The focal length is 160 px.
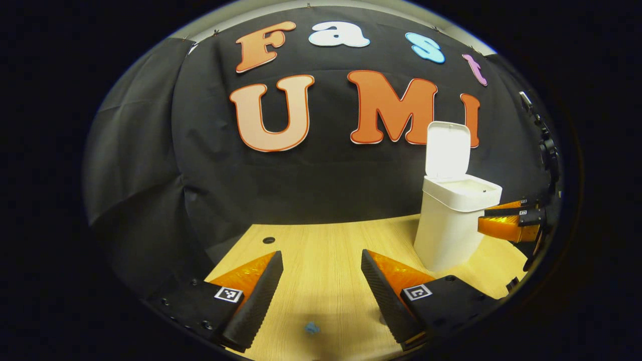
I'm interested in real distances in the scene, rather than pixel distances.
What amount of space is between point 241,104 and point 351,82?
311mm

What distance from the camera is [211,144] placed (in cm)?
38.3

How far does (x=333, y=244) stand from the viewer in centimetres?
41.3

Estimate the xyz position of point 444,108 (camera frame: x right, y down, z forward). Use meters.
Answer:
(0.391, -0.272, 0.339)

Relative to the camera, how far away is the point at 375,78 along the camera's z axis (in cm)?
32.2

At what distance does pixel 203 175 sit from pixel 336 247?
457 millimetres

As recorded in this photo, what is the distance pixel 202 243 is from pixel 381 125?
71.5cm

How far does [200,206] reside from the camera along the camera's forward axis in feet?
1.351

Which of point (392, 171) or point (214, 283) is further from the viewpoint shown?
point (392, 171)

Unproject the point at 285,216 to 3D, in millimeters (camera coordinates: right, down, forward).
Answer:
(-116, 123, 512)

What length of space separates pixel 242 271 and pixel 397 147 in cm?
46.6

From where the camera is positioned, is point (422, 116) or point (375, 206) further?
point (375, 206)

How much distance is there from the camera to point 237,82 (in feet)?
1.081

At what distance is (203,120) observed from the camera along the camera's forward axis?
1.105 ft

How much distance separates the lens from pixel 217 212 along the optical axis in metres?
0.463

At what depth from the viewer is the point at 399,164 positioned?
429 millimetres
